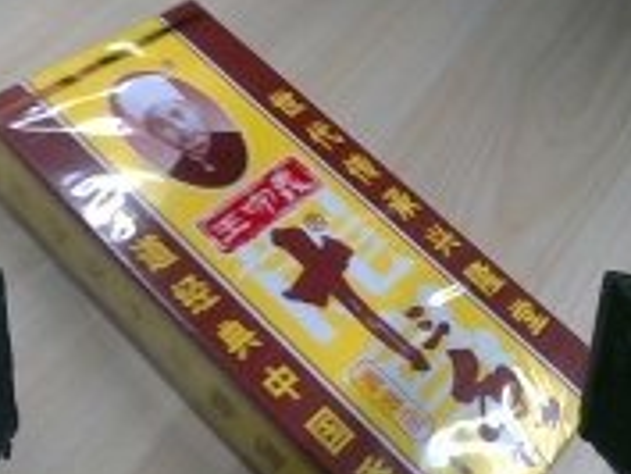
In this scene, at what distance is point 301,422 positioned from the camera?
127mm

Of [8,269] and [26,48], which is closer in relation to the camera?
[8,269]

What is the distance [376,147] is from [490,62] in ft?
0.182

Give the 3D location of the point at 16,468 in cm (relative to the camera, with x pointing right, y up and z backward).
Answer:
(-5.3, -4.1, -13.1)

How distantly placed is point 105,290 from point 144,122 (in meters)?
0.034

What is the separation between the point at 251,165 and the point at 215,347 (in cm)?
4.1

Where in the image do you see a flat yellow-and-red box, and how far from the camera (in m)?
(279,269), 0.142 m

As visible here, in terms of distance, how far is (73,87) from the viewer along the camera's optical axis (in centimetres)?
15.1

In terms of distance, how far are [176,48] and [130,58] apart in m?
0.011

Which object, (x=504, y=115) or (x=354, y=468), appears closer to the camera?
(x=354, y=468)

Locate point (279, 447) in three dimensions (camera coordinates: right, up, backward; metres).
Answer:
(-0.006, -0.036, -0.130)

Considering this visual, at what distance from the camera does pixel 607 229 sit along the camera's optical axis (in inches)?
8.26

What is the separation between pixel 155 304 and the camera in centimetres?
13.2

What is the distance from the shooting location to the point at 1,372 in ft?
0.279

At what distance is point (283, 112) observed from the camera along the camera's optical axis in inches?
6.45

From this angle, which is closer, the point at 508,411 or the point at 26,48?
the point at 508,411

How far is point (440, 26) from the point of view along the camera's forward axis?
23.6 cm

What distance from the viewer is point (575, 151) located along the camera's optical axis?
223 millimetres
